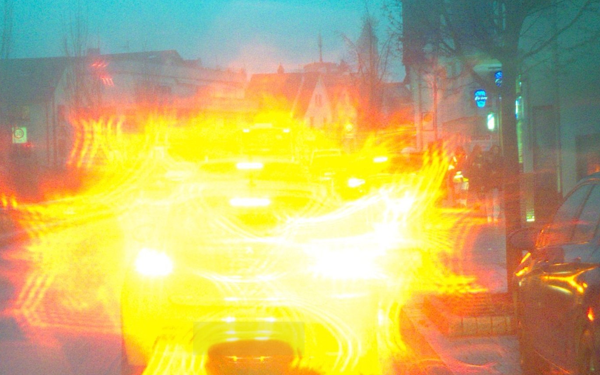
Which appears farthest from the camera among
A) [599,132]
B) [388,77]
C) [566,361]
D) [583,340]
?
[388,77]

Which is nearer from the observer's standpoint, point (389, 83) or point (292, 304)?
point (292, 304)

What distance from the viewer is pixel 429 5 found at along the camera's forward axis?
14294 mm

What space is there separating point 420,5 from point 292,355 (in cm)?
585

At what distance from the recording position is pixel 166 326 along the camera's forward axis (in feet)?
30.9

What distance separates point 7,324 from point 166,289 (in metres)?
6.02

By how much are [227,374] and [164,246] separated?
2.55 meters

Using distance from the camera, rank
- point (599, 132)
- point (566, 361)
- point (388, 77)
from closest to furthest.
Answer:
point (566, 361)
point (599, 132)
point (388, 77)

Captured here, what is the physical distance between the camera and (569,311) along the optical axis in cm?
877

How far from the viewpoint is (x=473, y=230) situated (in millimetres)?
40315

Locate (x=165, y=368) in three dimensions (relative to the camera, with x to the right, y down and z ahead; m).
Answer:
(-0.84, 1.13, 9.38)

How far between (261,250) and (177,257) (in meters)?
0.55

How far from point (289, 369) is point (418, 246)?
1243 centimetres

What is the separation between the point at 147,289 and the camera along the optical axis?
9.54 m

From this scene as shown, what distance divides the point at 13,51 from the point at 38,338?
23.1 metres

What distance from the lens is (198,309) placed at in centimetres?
947

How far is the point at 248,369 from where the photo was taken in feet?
30.7

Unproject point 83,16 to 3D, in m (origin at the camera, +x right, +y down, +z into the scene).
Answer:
(-7.19, -5.64, 49.71)

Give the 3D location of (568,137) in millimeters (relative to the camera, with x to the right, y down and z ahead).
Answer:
(5171, -962, 28980)

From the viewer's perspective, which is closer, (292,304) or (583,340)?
(583,340)

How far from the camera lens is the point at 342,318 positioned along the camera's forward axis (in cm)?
945

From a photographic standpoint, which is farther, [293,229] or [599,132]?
[599,132]

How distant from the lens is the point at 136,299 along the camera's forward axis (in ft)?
31.4
